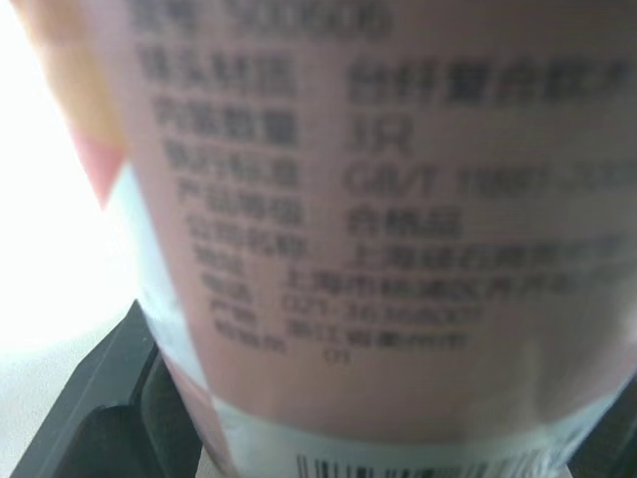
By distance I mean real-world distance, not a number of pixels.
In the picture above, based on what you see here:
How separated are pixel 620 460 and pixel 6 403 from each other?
12.1 centimetres

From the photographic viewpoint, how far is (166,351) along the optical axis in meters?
0.06

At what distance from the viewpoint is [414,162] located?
0.04 m

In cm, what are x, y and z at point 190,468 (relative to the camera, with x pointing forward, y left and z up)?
(6.9, 2.0, -3.6)

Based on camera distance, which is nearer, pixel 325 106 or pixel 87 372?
pixel 325 106

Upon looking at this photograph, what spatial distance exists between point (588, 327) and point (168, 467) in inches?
2.28

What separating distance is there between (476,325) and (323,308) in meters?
0.01

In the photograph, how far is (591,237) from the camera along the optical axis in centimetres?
4.0

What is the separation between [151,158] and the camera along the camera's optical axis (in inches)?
1.69

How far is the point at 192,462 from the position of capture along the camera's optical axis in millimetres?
69

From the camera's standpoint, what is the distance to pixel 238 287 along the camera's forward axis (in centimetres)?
4.7

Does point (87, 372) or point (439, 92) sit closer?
point (439, 92)

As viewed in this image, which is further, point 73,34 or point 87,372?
point 87,372

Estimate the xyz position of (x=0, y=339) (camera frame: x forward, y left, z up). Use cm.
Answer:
(11.7, 8.4, -2.6)

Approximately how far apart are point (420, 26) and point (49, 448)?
61mm

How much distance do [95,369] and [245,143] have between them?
0.04 m

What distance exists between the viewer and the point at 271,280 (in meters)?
0.04

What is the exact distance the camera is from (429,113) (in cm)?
3.5

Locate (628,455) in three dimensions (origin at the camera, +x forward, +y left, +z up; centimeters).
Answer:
(5.8, -4.1, -2.9)

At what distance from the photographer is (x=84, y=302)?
127 mm
